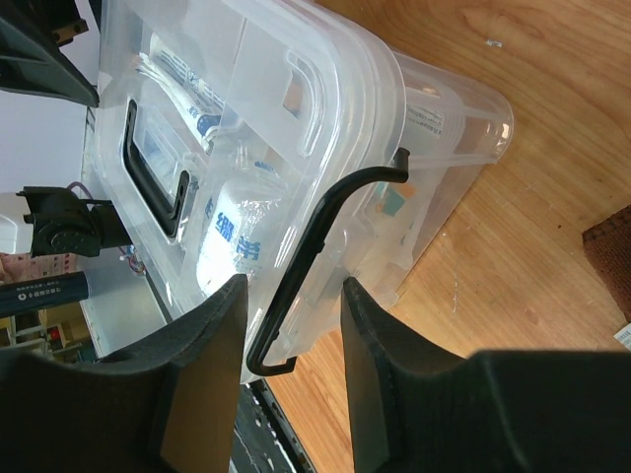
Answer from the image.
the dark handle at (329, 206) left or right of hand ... right
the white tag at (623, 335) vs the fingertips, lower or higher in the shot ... lower
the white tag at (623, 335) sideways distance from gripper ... right by 14.5 centimeters
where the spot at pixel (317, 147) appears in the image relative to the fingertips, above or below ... above
